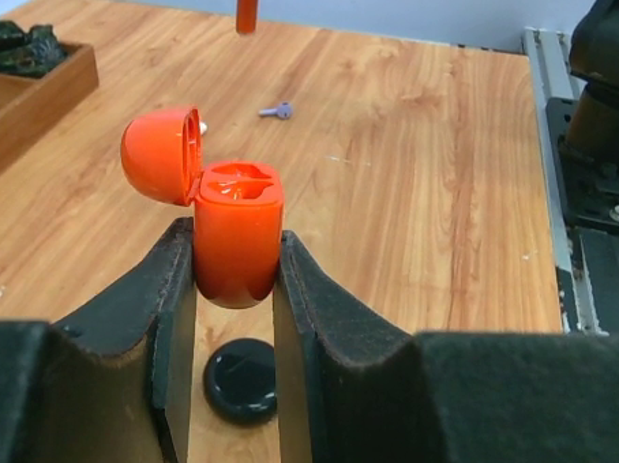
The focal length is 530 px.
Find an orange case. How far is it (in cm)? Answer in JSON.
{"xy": [237, 196], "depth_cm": 11.6}
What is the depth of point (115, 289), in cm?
9.6
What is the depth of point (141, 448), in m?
0.07
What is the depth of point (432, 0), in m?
0.74
